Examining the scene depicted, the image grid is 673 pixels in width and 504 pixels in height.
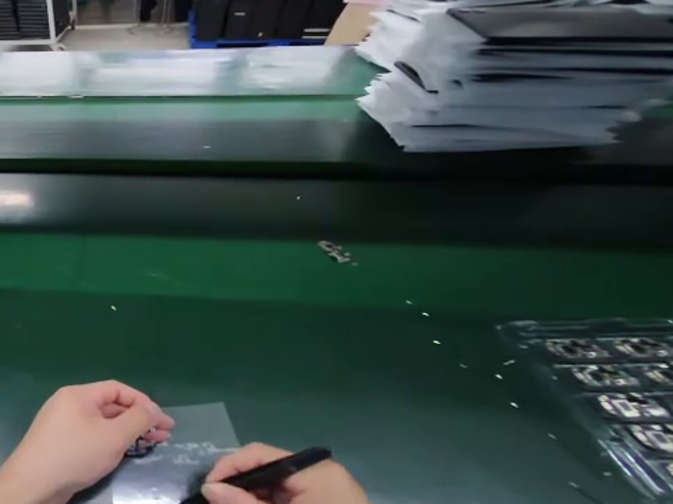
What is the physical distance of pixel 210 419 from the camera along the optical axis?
1.265ft

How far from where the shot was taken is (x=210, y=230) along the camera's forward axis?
639mm

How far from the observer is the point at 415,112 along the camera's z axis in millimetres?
845

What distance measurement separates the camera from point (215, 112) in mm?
861

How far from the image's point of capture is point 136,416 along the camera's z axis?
1.005 ft

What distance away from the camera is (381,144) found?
959 mm

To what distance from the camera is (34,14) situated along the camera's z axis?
8.038 ft

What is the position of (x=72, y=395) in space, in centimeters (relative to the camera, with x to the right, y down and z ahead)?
(-16.5, 14.0, 28.3)

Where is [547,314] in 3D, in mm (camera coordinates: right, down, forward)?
(179, 81, 618)

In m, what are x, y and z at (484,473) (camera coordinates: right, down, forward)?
(0.095, 0.217, 0.444)

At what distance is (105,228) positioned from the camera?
0.553 m

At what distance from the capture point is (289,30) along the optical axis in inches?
132.06
